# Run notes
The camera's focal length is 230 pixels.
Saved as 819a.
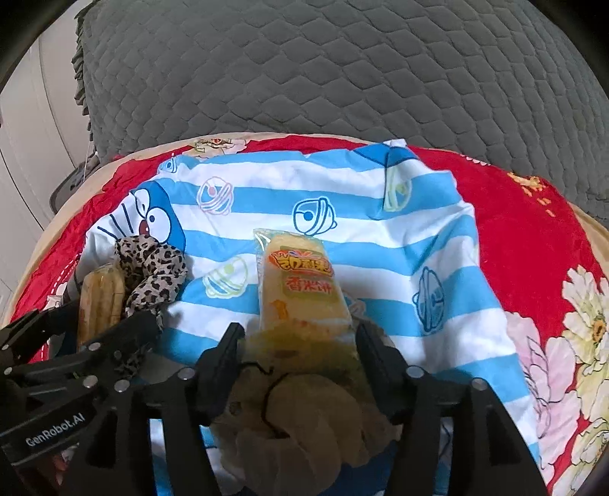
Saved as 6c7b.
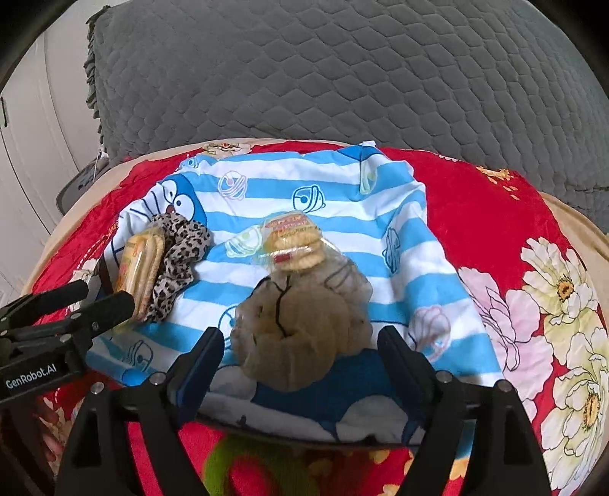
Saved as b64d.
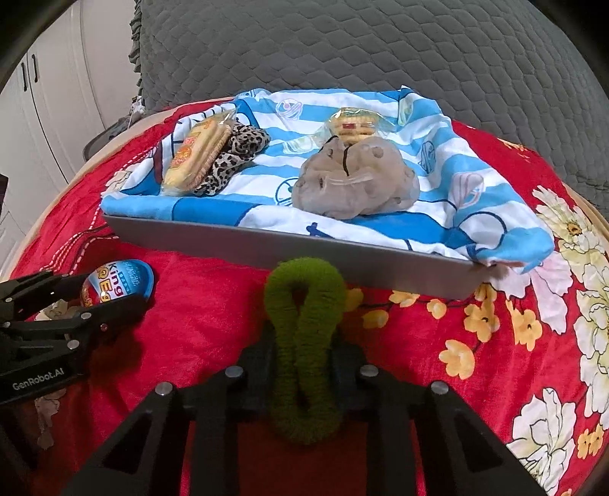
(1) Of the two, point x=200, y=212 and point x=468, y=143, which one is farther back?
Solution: point x=468, y=143
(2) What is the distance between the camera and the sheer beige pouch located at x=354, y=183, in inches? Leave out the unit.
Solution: 5.5
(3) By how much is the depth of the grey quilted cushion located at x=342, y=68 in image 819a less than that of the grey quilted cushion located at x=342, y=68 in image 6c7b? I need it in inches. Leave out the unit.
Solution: 1.7
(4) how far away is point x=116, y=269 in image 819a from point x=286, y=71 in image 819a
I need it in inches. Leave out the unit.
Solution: 14.6
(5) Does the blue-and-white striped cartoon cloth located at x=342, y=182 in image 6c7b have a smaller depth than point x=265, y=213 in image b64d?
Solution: no
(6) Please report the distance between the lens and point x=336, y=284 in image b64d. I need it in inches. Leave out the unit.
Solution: 4.2
